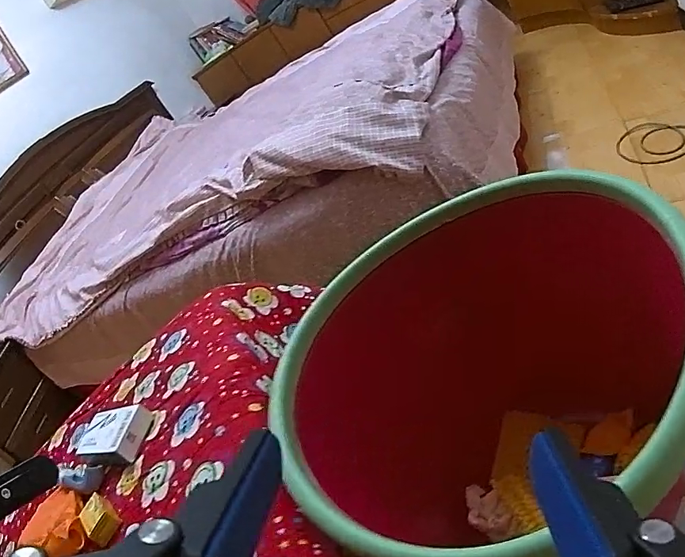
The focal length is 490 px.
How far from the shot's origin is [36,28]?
2357mm

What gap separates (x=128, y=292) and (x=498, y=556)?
125.9 centimetres

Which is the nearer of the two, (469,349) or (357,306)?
(357,306)

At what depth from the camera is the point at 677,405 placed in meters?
0.14

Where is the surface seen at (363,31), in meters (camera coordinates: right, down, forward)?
(0.060, -0.986, 1.763)

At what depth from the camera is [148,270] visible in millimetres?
1192

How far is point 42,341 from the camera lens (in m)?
1.59

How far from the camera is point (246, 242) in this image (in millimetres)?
967

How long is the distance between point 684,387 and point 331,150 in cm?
71.4

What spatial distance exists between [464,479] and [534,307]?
0.17m

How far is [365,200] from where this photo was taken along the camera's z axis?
82.0cm

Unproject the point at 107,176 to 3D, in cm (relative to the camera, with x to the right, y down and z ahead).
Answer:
(-132.0, -57.8, 245.2)

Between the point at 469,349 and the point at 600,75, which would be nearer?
the point at 469,349

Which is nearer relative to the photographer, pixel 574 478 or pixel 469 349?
pixel 574 478

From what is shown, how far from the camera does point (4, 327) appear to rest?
175.9 centimetres

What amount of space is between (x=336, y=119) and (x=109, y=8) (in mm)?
3174

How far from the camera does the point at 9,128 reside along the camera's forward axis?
218.3 cm
